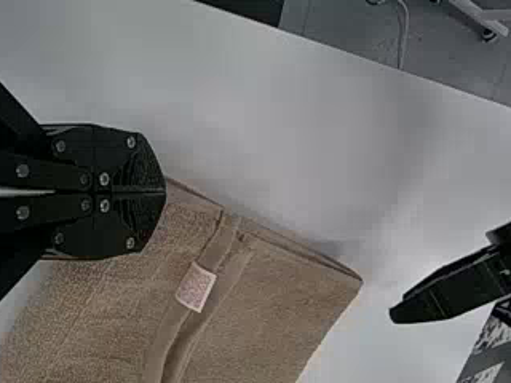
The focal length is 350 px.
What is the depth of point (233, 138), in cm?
26.9
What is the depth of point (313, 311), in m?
0.356
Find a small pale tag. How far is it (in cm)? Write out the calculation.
Pixel: (195, 288)
Endpoints: (187, 305), (204, 270)
Size in pixels = √((204 − 187)² + (305 − 270)²) = 39 px
True size ≈ 2.8 cm
Distance = focal length × true size ÷ size in pixels = 350 × 2.8 ÷ 39 = 25.1 cm
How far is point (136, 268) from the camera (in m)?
0.242
